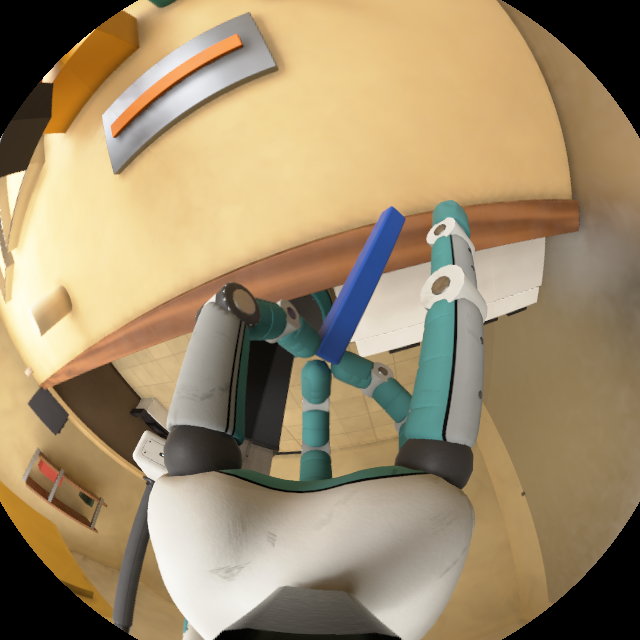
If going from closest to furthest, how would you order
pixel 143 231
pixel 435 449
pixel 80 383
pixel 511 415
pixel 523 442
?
1. pixel 435 449
2. pixel 143 231
3. pixel 523 442
4. pixel 511 415
5. pixel 80 383

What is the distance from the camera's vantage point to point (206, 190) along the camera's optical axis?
0.837 feet

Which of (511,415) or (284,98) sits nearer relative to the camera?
(284,98)

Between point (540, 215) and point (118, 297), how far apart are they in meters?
0.855

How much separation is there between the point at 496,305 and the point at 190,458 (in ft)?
1.938

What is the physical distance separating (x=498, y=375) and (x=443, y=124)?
0.996 metres

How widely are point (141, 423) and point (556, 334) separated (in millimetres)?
3624

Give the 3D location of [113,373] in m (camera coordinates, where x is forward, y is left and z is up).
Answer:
(1.813, 2.516, -0.652)

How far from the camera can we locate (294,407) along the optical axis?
6.392ft

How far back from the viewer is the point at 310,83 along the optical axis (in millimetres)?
174

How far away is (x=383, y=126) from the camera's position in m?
0.207

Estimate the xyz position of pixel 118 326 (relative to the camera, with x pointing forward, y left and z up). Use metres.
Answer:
(0.388, 0.497, -0.016)

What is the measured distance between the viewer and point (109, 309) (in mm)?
363

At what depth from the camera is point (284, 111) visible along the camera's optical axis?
0.652 ft

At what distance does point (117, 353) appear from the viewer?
0.409 metres

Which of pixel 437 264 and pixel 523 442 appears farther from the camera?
pixel 523 442

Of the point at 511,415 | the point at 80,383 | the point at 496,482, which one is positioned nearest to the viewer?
the point at 511,415

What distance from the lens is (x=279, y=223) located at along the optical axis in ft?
0.934

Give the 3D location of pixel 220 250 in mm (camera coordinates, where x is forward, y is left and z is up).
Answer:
(304, 152, 106)

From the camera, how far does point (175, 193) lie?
252 millimetres

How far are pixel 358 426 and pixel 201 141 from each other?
240.6cm

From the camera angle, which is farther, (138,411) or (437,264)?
(138,411)

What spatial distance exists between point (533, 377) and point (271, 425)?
95.9 cm
